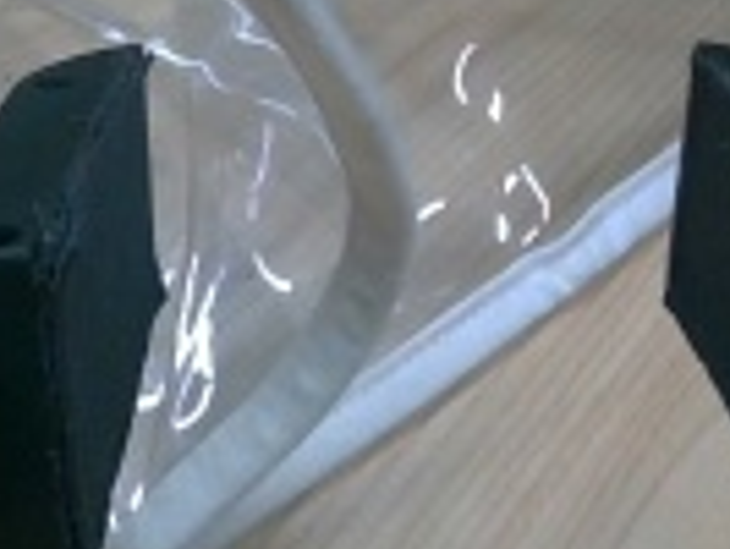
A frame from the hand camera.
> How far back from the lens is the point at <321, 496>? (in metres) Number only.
0.188
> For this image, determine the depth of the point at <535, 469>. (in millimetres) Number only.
195
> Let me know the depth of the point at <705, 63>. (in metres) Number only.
0.106
